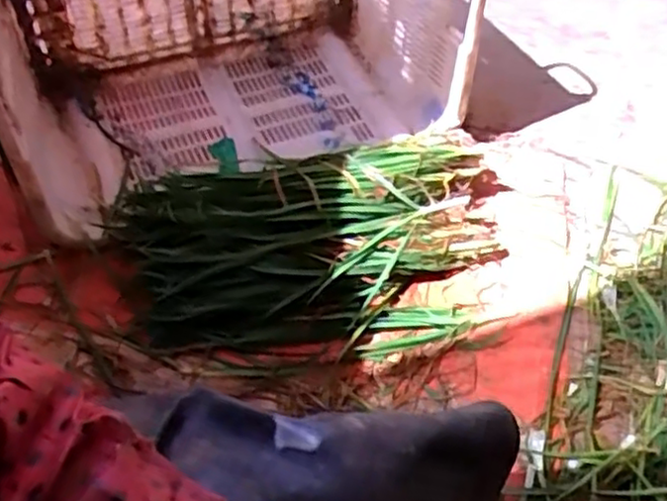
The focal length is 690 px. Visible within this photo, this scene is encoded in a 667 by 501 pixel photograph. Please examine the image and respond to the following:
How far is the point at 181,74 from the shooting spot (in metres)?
1.183

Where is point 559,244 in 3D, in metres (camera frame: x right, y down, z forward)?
(0.340, -0.010, 1.045)

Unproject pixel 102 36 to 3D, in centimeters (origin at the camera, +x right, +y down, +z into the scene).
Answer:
(-36.6, -34.0, 110.0)

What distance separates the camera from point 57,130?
3.508 ft

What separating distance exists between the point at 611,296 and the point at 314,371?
1.443 ft

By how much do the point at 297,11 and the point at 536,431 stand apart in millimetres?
781

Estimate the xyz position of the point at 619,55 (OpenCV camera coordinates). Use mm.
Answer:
(514, -349, 1244)

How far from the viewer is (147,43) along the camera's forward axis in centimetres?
114.2

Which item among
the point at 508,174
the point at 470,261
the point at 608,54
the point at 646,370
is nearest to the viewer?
the point at 646,370

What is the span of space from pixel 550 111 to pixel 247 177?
548mm

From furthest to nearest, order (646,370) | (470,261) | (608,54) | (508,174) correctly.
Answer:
(608,54) > (508,174) > (470,261) > (646,370)

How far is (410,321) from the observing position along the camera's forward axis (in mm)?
964

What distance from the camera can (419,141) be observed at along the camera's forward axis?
3.392 ft

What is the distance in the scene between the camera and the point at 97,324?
93.0cm

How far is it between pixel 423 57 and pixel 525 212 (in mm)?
295

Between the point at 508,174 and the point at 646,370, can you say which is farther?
the point at 508,174

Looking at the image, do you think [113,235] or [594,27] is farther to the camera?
[594,27]

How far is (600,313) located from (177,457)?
714mm

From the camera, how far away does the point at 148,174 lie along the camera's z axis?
1.037m

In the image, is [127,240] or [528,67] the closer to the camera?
[127,240]

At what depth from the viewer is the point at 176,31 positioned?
113.8 cm

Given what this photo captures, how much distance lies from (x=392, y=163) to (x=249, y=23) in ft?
1.279

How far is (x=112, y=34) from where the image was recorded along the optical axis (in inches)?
43.43
